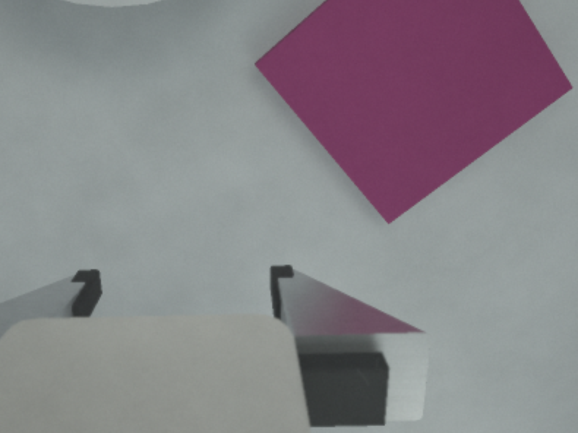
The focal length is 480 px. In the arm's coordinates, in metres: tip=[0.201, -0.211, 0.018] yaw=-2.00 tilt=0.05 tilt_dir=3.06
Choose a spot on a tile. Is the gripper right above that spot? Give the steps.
Tile: at (416, 65)
Spot straight below the gripper: (200, 188)
Offset right in the picture ≈ 0.092 m
Offset up in the picture ≈ 0.054 m
Picture right, in the arm's axes = (cos(yaw), sin(yaw)) = (cos(-2.00), sin(-2.00)) = (-0.416, -0.909)
Picture up, in the arm's axes = (-sin(yaw), cos(yaw)) = (0.909, -0.416)
Move = offset right · picture right + offset up · picture up = 0.092 · (-0.416, -0.909) + 0.054 · (0.909, -0.416) = (0.011, -0.106) m
New position = tip + move = (0.201, -0.211) + (0.011, -0.106) = (0.212, -0.317) m
Distance to move = √(0.011² + (-0.106)²) = 0.107 m
Lined up (within 0.02 m)? 0.107 ≥ 0.02, so no
